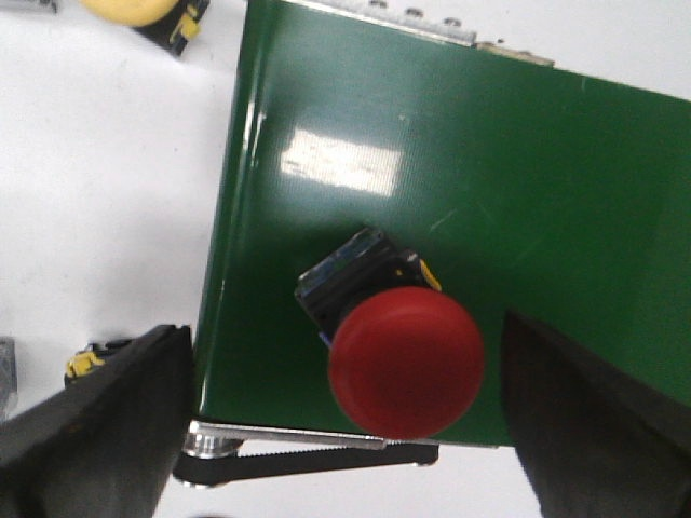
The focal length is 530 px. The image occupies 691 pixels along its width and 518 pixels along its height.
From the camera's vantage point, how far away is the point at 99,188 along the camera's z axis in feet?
0.798

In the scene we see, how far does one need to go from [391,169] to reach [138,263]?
13.5 centimetres

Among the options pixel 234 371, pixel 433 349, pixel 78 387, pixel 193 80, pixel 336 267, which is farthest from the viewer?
pixel 193 80

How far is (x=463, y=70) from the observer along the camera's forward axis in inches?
7.41

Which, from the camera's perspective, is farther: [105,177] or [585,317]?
[105,177]

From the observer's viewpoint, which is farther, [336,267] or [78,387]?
[336,267]

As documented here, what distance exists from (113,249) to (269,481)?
146 millimetres

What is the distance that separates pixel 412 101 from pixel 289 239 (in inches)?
2.58

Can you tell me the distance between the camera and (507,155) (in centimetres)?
19.7

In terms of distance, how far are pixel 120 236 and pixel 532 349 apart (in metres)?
0.203

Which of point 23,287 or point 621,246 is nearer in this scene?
point 621,246

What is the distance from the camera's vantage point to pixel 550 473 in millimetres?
96

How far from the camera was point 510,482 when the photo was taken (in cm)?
30.7

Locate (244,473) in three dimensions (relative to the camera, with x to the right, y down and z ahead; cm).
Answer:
(-3.9, 9.2, 20.6)

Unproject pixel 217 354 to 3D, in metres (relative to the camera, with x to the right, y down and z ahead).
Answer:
(-0.047, 0.044, 0.195)

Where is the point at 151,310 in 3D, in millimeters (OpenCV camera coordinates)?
(-94, 36, 257)

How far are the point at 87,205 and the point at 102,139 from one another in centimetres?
3.1

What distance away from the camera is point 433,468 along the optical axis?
0.299 m

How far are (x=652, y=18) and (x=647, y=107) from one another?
0.328 ft

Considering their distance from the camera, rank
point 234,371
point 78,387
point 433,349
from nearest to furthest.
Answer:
point 78,387
point 433,349
point 234,371

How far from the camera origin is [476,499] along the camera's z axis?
306 mm

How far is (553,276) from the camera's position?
210 mm

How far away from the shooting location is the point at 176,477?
0.661 ft
